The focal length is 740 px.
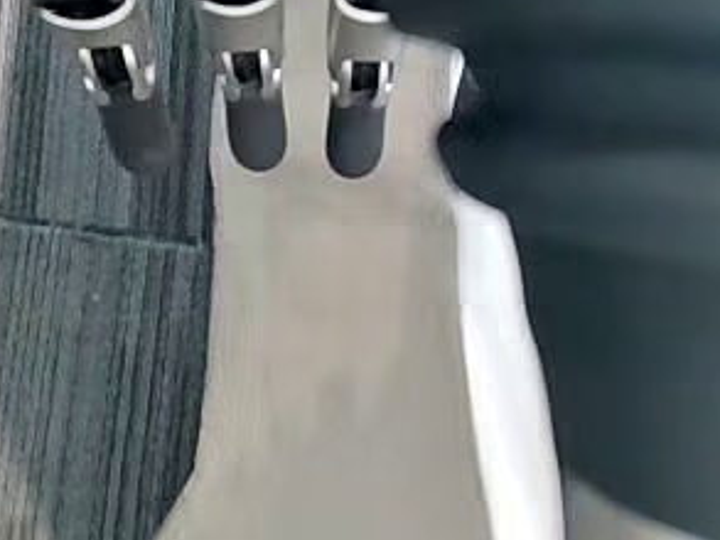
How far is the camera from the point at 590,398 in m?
0.079

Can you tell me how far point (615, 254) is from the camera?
7.0 centimetres

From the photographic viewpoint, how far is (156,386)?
1.729ft

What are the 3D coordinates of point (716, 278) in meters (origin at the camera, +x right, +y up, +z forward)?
(0.030, 0.000, 0.066)

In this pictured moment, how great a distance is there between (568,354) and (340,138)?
0.114m

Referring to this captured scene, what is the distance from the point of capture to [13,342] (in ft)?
1.571

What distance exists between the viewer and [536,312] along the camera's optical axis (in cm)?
8.2

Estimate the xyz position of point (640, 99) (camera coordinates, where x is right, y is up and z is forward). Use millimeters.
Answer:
(23, 14, 63)

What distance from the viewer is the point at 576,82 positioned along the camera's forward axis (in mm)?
64

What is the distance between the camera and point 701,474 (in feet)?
0.246

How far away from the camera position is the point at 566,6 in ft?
0.201

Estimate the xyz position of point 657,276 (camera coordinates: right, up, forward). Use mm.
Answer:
(26, 0, 69)

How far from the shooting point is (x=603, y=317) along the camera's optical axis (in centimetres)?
7.4
